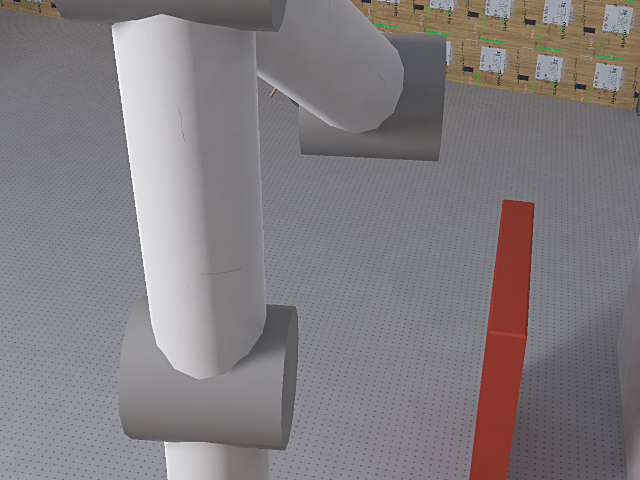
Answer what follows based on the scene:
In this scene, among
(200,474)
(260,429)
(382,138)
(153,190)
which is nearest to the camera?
(153,190)

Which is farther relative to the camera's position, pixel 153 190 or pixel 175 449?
pixel 175 449

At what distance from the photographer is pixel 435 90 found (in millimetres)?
568

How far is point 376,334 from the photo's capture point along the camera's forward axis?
2.27 m

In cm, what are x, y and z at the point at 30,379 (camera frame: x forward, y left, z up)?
(210.6, 63.4, -30.6)

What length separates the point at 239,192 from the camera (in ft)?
1.45

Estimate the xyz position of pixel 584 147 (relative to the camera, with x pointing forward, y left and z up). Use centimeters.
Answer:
(320.0, -88.0, 30.8)

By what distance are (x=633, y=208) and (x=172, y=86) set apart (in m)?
2.62

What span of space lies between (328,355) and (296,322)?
165.6cm

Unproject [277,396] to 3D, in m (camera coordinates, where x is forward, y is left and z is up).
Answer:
(0.497, 0.022, -0.081)

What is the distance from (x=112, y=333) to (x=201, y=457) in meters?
1.78

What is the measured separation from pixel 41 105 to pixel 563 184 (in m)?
1.85

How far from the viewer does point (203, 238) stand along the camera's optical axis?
1.469ft

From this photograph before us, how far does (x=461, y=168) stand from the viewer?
3050 millimetres

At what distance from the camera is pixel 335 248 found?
2610 millimetres

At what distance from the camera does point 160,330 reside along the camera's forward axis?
0.49 m

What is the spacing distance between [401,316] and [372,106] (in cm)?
180.9

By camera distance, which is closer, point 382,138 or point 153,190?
point 153,190

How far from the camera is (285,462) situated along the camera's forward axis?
1892 millimetres

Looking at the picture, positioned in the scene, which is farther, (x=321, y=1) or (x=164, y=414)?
(x=164, y=414)

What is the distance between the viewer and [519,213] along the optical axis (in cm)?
176.9

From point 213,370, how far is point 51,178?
2587 millimetres

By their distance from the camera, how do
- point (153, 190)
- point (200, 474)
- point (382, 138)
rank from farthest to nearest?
1. point (382, 138)
2. point (200, 474)
3. point (153, 190)
